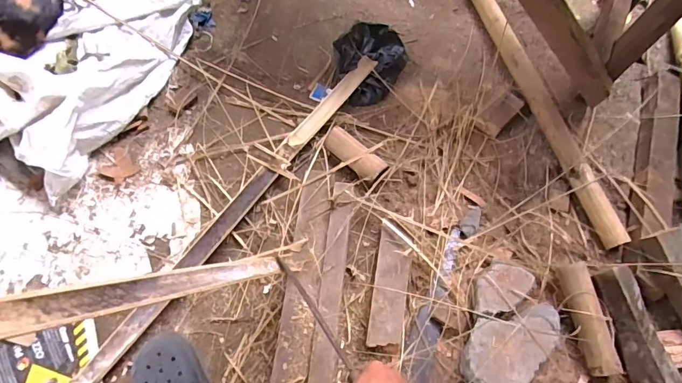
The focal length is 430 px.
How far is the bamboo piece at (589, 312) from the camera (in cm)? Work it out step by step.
Edge pixels: (568, 263), (607, 376)
Real size ≈ 20.7 cm
Apparent size = √((607 − 568)² + (376 − 263)²) = 120 px
Depth = focal length × real size ÷ apparent size = 430 × 20.7 ÷ 120 = 74.2 cm
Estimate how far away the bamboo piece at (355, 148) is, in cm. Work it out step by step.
Edge pixels: (327, 135), (379, 175)
Real size ≈ 13.4 cm
Apparent size = √((379 − 327)² + (175 − 135)²) = 66 px
Depth = focal length × real size ÷ apparent size = 430 × 13.4 ÷ 66 = 87.3 cm
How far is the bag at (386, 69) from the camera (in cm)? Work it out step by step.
Edge pixels: (366, 22), (366, 106)
Real size ≈ 18.8 cm
Apparent size = 106 − 22 = 84 px
Depth = focal length × real size ÷ apparent size = 430 × 18.8 ÷ 84 = 96.2 cm
